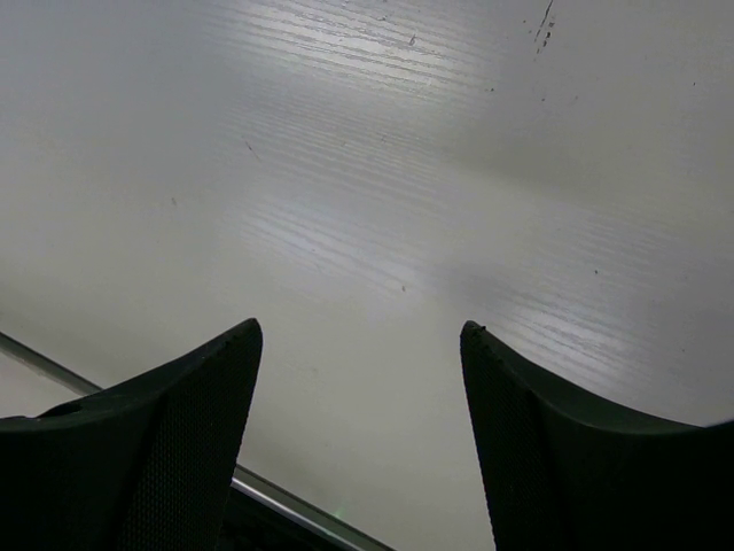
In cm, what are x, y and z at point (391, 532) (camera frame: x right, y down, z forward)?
(1.0, 18.3, 31.6)

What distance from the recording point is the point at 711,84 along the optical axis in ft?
0.558

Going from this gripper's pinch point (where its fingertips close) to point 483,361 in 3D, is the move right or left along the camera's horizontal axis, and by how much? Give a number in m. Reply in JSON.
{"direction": "right", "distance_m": 0.033}

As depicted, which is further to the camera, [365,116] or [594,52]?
[365,116]

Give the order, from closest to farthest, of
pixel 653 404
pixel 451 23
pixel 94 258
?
1. pixel 451 23
2. pixel 653 404
3. pixel 94 258

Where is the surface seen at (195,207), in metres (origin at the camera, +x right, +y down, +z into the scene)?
(-0.114, -0.041, 0.281)

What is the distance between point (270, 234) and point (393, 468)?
17.1cm

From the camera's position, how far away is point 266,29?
22.6 centimetres

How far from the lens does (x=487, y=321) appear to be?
23.6 cm

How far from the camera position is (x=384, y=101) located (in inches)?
8.56

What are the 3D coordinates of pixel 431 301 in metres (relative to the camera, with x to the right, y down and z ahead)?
(0.029, 0.016, 0.244)

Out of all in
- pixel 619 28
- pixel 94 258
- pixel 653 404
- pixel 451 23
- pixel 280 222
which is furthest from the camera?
pixel 94 258

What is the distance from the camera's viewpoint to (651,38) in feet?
0.564

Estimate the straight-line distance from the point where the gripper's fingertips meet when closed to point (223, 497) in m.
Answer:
0.062

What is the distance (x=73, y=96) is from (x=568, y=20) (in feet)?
0.964

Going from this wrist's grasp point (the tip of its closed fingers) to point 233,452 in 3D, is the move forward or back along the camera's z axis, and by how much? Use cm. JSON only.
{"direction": "back", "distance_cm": 2.8}

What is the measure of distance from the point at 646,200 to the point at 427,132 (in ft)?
0.331

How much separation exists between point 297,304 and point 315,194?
7.1 cm

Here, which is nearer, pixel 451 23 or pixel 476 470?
pixel 451 23

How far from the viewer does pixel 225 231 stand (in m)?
0.278

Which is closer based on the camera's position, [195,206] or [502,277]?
[502,277]

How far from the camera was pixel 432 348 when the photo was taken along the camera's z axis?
0.253 metres

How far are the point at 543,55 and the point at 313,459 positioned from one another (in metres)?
0.284

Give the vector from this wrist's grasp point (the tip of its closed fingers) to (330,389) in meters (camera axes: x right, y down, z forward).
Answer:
(-0.024, 0.057, 0.142)

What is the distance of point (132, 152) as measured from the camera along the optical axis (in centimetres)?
28.5

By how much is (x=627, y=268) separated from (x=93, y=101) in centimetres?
32.3

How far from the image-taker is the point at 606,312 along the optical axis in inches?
8.35
